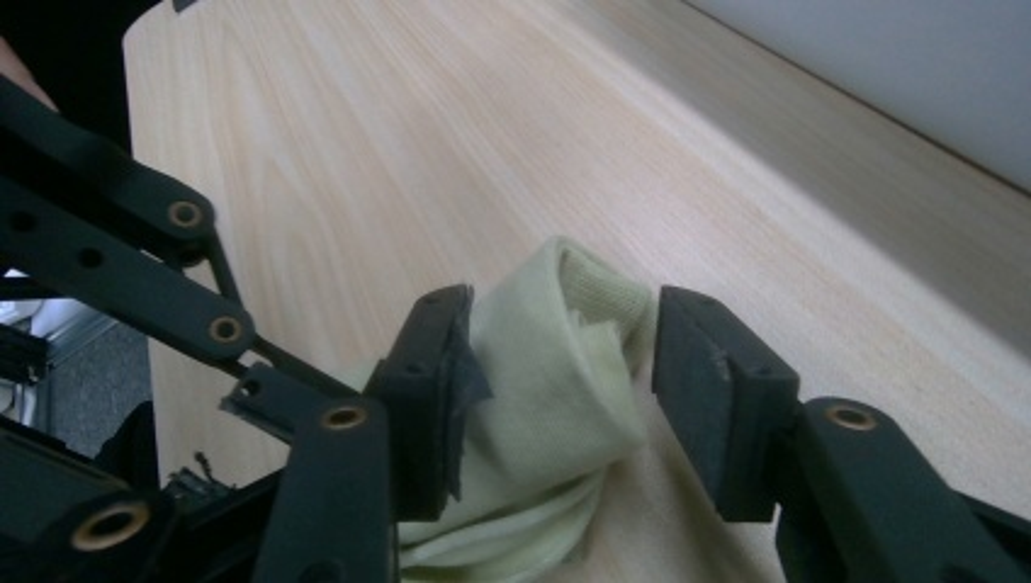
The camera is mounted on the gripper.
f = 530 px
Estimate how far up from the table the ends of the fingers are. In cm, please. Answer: 3.1 cm
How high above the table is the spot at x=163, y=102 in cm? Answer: 0.0 cm
